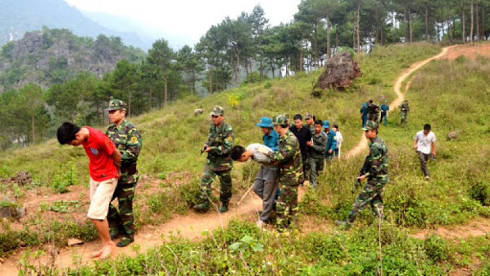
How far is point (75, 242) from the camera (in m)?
3.766
